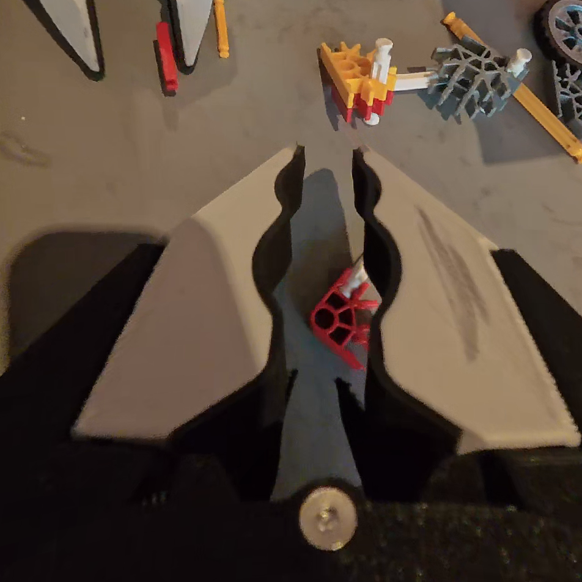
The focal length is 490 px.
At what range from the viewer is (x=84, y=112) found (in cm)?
16.5

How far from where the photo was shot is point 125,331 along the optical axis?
0.082 metres

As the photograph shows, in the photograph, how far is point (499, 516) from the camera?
0.055m

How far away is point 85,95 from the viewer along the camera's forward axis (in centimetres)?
16.6

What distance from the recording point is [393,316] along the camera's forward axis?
0.081 m

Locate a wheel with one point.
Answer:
[579, 44]

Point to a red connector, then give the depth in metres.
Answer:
(343, 316), 0.167 metres

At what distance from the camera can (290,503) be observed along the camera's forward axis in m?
0.060

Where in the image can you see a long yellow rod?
(520,94)

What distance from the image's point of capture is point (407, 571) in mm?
52

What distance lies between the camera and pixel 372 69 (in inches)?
6.35
